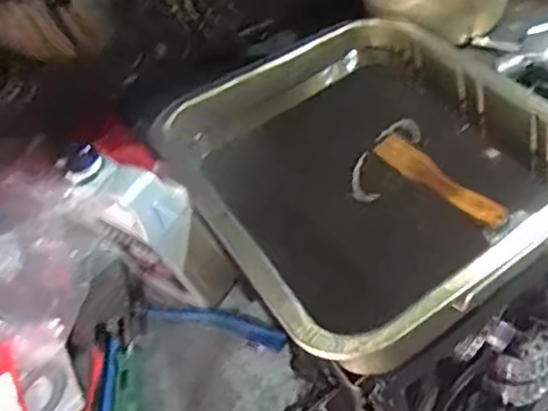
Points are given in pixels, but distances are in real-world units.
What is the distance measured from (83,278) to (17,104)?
265 millimetres

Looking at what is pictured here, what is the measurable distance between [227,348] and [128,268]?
0.701ft

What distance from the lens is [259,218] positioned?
1.09m

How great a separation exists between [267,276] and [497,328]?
40.2 centimetres

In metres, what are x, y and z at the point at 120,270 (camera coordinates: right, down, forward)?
(-0.185, 0.079, 0.947)

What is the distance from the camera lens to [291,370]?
28.93 inches

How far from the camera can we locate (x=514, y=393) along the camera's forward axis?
92.6 centimetres

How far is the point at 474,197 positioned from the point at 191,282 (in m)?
0.34

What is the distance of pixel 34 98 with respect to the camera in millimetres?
999

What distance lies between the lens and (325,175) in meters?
1.11

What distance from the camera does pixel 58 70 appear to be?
973mm

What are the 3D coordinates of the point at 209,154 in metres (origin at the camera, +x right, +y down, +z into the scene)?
(-0.082, -0.075, 0.963)

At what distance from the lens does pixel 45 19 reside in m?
0.75

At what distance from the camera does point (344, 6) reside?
107.7cm

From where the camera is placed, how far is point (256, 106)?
3.114ft

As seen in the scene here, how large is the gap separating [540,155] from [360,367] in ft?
1.05

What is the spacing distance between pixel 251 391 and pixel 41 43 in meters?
0.44

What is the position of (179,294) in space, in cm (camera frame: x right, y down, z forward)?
(-10.0, 10.2, 84.5)
